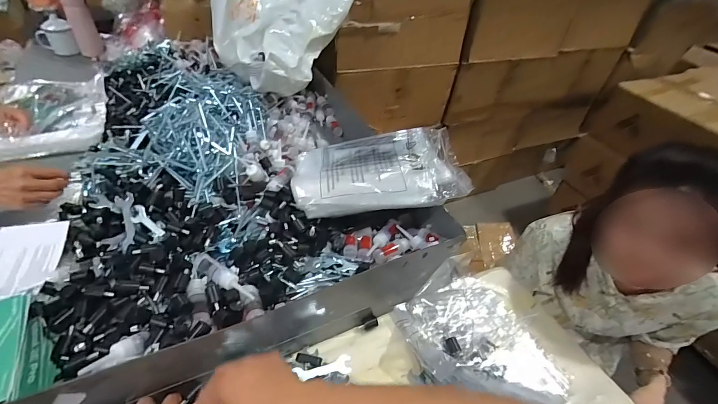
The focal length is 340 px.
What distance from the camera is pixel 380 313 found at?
611 millimetres

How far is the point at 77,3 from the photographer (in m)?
1.085

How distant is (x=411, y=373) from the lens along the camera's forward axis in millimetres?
547

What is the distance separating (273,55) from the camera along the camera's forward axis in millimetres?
838

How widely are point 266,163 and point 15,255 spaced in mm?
440

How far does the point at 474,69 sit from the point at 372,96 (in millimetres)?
458

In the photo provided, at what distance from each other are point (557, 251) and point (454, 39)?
0.889m

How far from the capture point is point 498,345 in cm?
57.9

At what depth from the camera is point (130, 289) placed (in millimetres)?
489

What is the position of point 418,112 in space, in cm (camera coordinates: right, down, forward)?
(24.2, -35.9, 138.3)

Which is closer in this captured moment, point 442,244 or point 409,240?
point 442,244

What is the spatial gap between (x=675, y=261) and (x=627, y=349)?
1.300ft

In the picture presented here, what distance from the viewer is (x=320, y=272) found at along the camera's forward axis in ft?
1.927

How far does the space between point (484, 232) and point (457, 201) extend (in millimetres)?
724

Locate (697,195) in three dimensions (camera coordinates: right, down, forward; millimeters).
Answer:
(472, -10, 478)

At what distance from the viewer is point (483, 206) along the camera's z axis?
6.480 feet

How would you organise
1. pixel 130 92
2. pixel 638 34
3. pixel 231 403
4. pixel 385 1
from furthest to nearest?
pixel 638 34 > pixel 385 1 > pixel 130 92 > pixel 231 403

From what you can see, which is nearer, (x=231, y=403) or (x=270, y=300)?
(x=231, y=403)

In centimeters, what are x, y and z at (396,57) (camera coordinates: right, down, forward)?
(13.4, -51.2, 121.8)

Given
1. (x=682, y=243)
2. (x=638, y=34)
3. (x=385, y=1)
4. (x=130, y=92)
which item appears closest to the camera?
(x=682, y=243)

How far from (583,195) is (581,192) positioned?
0.045 ft

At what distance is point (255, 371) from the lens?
348 millimetres

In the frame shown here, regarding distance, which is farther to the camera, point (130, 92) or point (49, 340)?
point (130, 92)
